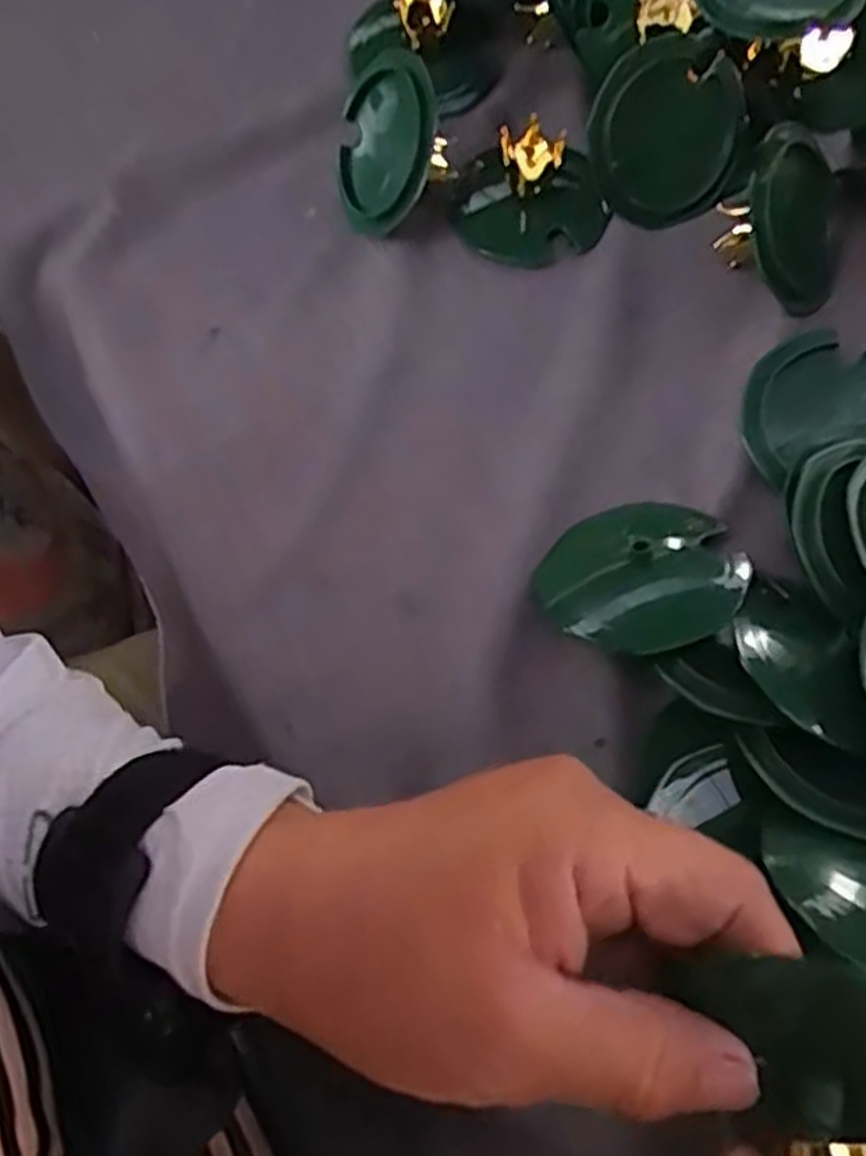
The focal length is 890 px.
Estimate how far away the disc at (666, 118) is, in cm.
40.7
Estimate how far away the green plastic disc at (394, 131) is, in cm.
40.7
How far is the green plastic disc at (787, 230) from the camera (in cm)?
39.0
